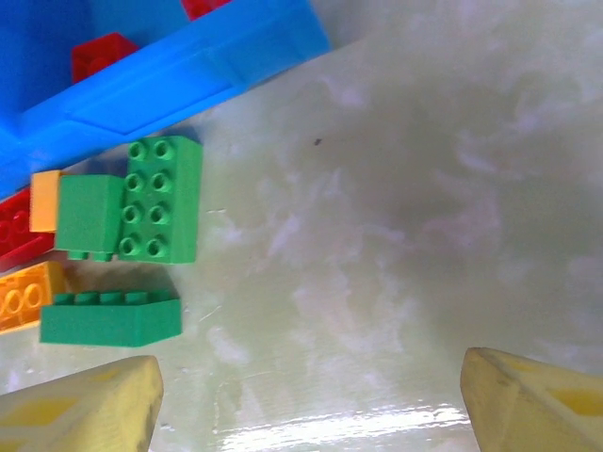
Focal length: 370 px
If the camera had to face away from the green block near 114,319, which way would it rotate, right or left?
right
Rejecting the object shown higher in the frame, which of the orange brick near 28,289 or the green brick near 90,198 would be chosen?
the orange brick
To centre the green block near 114,319 in the frame, would a right or left pan of the camera help?
left
Sweeping sideways from the photo's centre, which direction gets you to the edge without ever passing the green brick near 90,198, left or right?
right
